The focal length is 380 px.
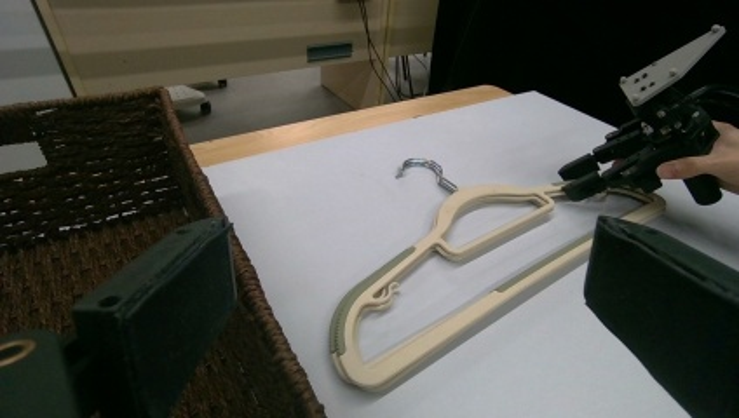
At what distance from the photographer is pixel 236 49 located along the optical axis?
1359 mm

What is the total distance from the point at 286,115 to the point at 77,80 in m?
0.863

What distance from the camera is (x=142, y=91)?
299 mm

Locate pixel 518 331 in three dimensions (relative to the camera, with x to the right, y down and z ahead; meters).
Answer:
(0.114, 0.095, 0.290)

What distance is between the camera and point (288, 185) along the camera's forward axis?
41.5 cm

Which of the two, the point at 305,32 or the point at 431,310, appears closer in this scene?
the point at 431,310

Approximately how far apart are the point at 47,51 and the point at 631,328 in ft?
4.748

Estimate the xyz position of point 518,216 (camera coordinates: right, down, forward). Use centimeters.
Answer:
(15.9, 0.8, 40.4)

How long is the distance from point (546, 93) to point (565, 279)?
3.494 feet

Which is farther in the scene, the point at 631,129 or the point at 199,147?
the point at 199,147

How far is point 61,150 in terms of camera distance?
0.291 m

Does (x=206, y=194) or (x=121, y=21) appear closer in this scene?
(x=206, y=194)

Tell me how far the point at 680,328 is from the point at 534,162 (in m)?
0.462

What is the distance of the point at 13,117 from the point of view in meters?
0.264

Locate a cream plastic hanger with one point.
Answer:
[487,314]

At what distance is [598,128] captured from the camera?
0.593 metres

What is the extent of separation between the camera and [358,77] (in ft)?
6.141

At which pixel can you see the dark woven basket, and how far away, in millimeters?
(175,131), 250 millimeters

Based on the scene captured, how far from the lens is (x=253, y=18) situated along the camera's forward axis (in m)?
1.328
